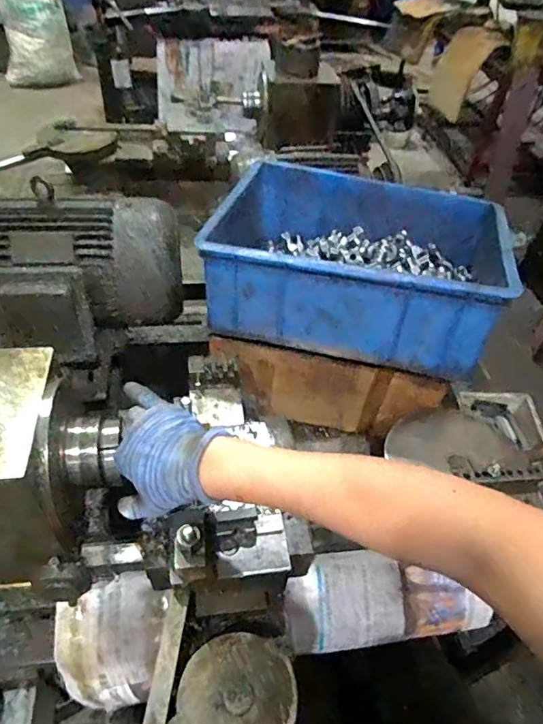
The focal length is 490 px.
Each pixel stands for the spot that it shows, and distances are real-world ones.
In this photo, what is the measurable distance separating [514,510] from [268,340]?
0.451m

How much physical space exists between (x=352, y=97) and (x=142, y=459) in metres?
1.190

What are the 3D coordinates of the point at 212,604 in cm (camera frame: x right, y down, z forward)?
(-5.6, 23.3, 45.6)

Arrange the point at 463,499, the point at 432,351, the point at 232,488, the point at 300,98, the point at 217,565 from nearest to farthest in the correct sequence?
the point at 463,499, the point at 232,488, the point at 217,565, the point at 432,351, the point at 300,98

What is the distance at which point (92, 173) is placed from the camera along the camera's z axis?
4.303ft

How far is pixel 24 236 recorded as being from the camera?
0.681 metres

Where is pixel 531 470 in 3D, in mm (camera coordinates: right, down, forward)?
(327, 138, 616)

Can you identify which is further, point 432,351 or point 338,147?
point 338,147

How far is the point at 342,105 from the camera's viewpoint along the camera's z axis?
1.297m

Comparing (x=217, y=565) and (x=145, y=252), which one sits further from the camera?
(x=145, y=252)

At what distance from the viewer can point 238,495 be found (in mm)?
389

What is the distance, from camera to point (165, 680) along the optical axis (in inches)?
15.51

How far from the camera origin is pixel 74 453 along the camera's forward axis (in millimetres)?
467

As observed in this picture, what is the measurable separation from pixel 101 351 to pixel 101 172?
2.425ft

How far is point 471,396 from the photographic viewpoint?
0.865m

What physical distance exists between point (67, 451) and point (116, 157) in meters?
1.062

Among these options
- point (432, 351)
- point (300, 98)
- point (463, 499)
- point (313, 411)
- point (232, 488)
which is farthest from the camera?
point (300, 98)

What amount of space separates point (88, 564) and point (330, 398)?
0.419m

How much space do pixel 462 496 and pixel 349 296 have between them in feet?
1.178

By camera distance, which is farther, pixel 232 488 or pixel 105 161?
pixel 105 161

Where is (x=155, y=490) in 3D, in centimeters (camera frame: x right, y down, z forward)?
(-10.0, 11.1, 41.6)

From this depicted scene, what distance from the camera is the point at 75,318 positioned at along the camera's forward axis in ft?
2.176

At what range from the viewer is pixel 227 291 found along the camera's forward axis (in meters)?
0.672
